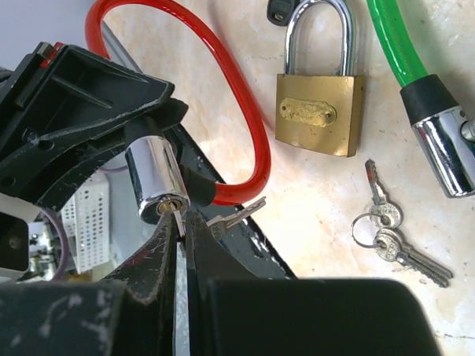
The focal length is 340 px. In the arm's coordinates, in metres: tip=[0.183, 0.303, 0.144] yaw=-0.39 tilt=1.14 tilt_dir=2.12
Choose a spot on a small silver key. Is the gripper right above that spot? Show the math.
Small silver key: at (391, 251)
Spot straight below the gripper: (370, 172)
Gap right in the picture ≈ 0.022 m
Gap up in the picture ≈ -0.046 m
Picture right, in the arm's axes = (cos(yaw), sin(yaw)) = (cos(-0.39), sin(-0.39)) = (0.925, -0.380)
Picture up, in the arm's axes = (-sin(yaw), cos(yaw)) = (0.380, 0.925)
Move = gap right * picture right + gap up * picture up = 0.022 * (0.925, -0.380) + (-0.046) * (0.380, 0.925) = (0.003, -0.051) m
Target = tip + move = (0.183, 0.303) + (0.003, -0.051) = (0.186, 0.252) m
Length of the move = sqrt(0.003^2 + (-0.051)^2) = 0.051 m
Lined up (within 0.02 m)? 0.051 >= 0.02, so no
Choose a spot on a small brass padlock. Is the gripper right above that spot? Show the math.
Small brass padlock: at (319, 100)
Spot straight below the gripper: (370, 172)
Gap right in the picture ≈ -0.032 m
Gap up in the picture ≈ 0.041 m
Picture right, in the arm's axes = (cos(yaw), sin(yaw)) = (cos(-0.39), sin(-0.39)) = (0.925, -0.380)
Picture up, in the arm's axes = (-sin(yaw), cos(yaw)) = (0.380, 0.925)
Move = gap right * picture right + gap up * picture up = -0.032 * (0.925, -0.380) + 0.041 * (0.380, 0.925) = (-0.014, 0.050) m
Target = tip + move = (0.183, 0.303) + (-0.014, 0.050) = (0.169, 0.353) m
Length of the move = sqrt((-0.014)^2 + 0.050^2) = 0.052 m
Lined up (within 0.02 m)? 0.052 >= 0.02, so no
